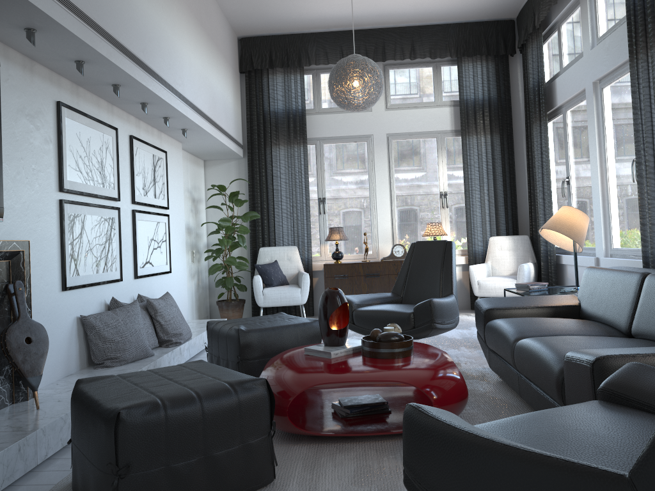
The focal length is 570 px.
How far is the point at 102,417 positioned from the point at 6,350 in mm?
1062

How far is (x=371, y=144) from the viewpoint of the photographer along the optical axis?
21.9ft

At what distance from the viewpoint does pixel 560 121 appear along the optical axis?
5713 mm

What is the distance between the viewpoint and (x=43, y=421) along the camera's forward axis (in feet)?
7.72

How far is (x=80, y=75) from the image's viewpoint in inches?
131

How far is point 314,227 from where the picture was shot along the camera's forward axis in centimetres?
669

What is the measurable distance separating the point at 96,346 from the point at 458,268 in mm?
4300

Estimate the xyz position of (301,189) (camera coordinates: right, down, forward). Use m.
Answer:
(-0.30, -0.38, 6.56)

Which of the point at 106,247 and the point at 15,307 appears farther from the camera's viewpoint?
the point at 106,247

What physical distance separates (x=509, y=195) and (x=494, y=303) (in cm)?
326

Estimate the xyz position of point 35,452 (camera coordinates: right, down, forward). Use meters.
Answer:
(-1.14, 0.90, 2.22)

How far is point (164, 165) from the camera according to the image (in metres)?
5.00

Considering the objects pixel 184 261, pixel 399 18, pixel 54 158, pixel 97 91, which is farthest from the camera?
pixel 399 18

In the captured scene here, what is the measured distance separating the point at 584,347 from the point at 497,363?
0.90 metres

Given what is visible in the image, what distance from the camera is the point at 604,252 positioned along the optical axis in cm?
472

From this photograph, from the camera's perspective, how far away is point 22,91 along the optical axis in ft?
9.56

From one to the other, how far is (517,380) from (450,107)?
444 cm

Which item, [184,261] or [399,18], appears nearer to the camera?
[184,261]

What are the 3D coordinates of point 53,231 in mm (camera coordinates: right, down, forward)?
(-1524, 50, 3151)

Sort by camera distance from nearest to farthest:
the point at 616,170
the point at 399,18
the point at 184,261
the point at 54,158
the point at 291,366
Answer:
the point at 291,366
the point at 54,158
the point at 616,170
the point at 184,261
the point at 399,18

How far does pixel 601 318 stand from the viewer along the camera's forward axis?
303cm

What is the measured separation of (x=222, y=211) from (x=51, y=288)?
3.67 m
